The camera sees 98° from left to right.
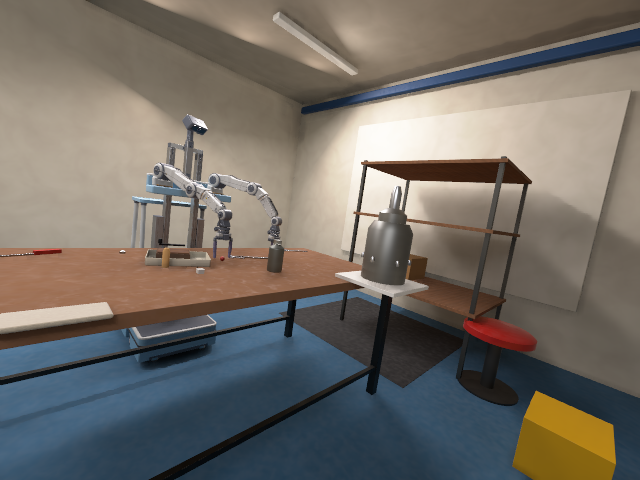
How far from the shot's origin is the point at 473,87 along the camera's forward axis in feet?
11.44

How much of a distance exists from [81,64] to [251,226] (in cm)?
316.6

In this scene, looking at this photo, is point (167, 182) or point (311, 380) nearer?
point (167, 182)

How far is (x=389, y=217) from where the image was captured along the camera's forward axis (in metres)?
1.57

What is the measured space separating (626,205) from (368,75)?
3.38m

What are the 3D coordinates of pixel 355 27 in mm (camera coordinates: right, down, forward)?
(396, -2370, 3137)

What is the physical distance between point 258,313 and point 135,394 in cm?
153.0

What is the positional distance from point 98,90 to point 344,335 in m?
4.24

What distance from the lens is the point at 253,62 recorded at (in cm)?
426.9

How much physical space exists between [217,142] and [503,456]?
504.0cm

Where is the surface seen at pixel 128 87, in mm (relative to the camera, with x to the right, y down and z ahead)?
(-2556, -2036, 3754)

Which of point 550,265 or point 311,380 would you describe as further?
point 550,265

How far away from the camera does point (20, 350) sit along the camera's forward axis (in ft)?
6.41

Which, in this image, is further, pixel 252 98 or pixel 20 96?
pixel 252 98

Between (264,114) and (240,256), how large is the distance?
4.17 metres

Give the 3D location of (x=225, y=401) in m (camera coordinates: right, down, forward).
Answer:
(-0.586, 1.001, 1.743)

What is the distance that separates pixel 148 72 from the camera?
3877 millimetres

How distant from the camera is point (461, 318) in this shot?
11.593 ft

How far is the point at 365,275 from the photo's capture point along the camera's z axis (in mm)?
1615

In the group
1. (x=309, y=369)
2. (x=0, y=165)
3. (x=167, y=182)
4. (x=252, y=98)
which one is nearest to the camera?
(x=167, y=182)

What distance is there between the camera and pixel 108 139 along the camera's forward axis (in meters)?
3.71

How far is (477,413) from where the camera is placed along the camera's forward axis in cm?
196.6

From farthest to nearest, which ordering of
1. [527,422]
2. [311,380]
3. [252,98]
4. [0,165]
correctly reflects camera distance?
[252,98] → [0,165] → [311,380] → [527,422]
